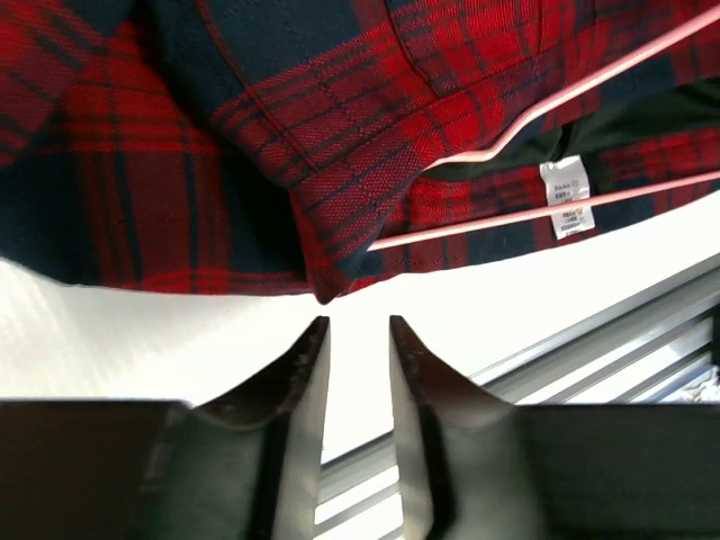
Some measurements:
measured depth of the spot at pixel (407, 480): 9.2 centimeters
range to the white label at pixel (565, 197): 23.8 centimeters
sensor-to-spot at pixel (374, 493) distance: 24.4 centimeters
the spot at pixel (711, 356) observed depth: 36.1 centimeters
the hem at pixel (321, 287) depth (from camera): 17.3 centimeters
sensor-to-spot at pixel (145, 342) distance: 18.3 centimeters
